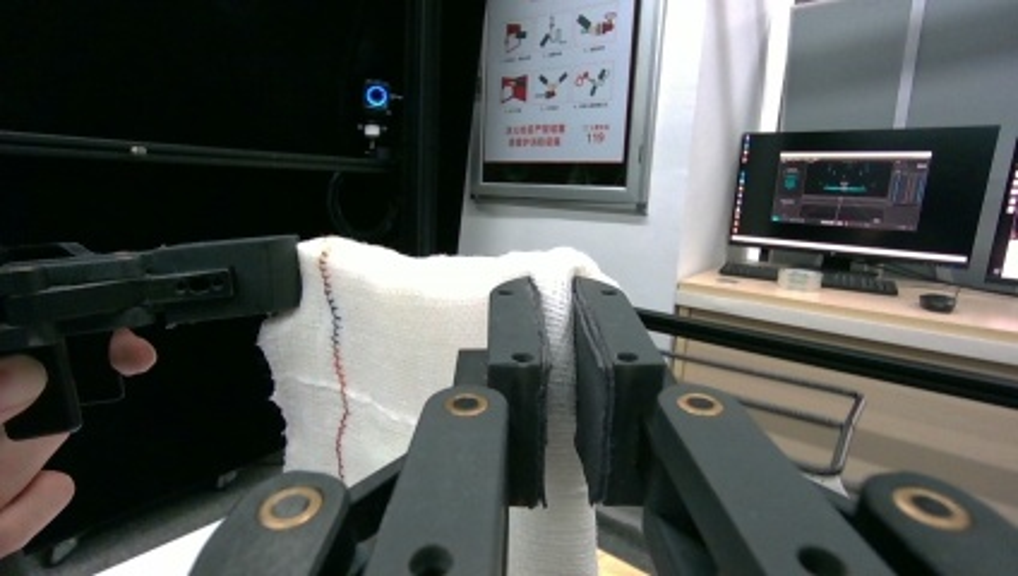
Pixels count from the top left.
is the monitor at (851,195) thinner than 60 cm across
Yes

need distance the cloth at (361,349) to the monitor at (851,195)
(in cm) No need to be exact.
About 169 cm, straight-line.

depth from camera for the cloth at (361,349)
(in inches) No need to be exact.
Approximately 7 in.

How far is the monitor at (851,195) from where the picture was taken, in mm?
1477 mm from the camera.

